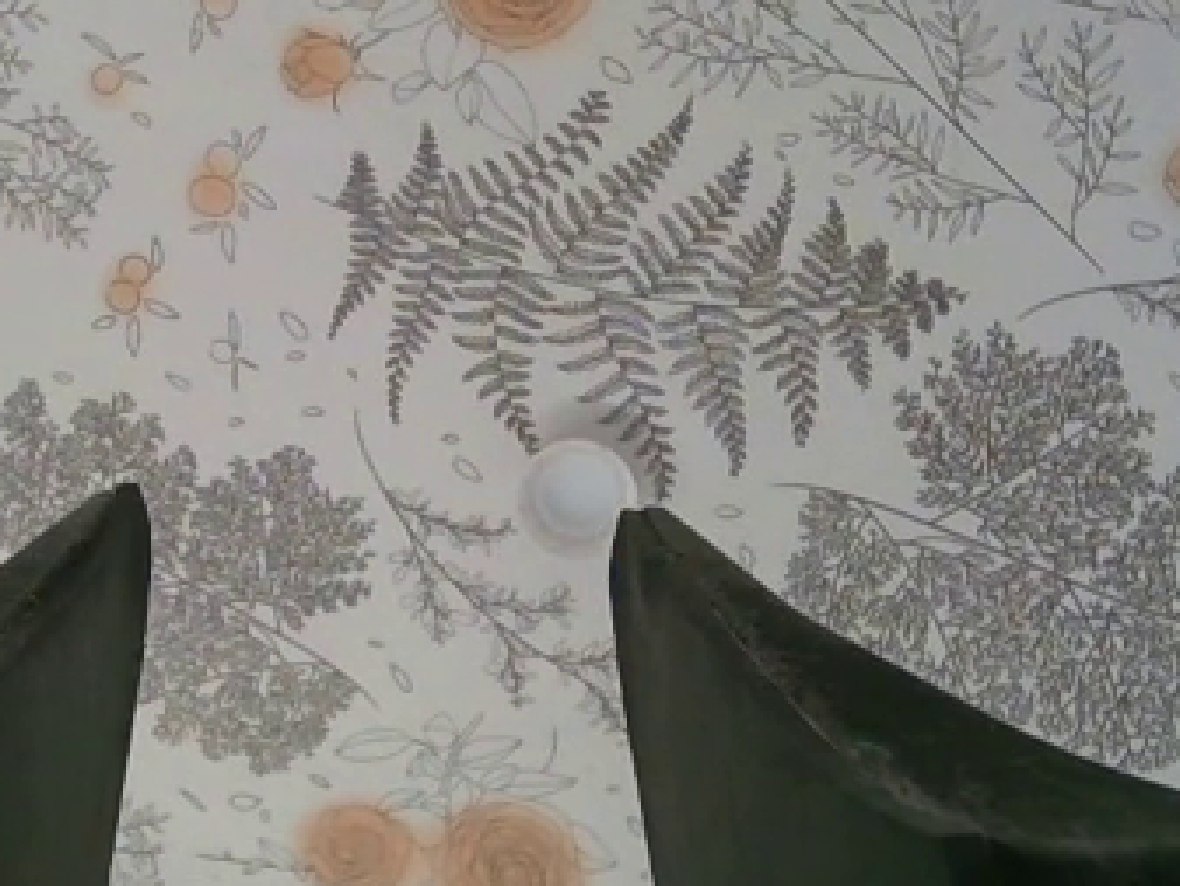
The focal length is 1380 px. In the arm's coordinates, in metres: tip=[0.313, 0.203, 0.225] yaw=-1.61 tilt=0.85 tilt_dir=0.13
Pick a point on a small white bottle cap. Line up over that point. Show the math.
Small white bottle cap: pixel (579, 488)
Spot straight below the gripper: (540, 396)
Offset right in the picture ≈ 0.011 m
Offset up in the picture ≈ -0.024 m
Picture right, in the arm's axes = (cos(yaw), sin(yaw)) = (cos(-1.61), sin(-1.61)) = (-0.039, -0.999)
Picture up, in the arm's axes = (-sin(yaw), cos(yaw)) = (0.999, -0.039)
Move = offset right × picture right + offset up × picture up = 0.011 × (-0.039, -0.999) + (-0.024) × (0.999, -0.039) = (-0.024, -0.010) m
New position = tip + move = (0.313, 0.203) + (-0.024, -0.010) = (0.289, 0.193) m
Length of the move = √((-0.024)² + (-0.010)²) = 0.026 m
Already lined up (within 0.02 m)? 0.026 ≥ 0.02, so no
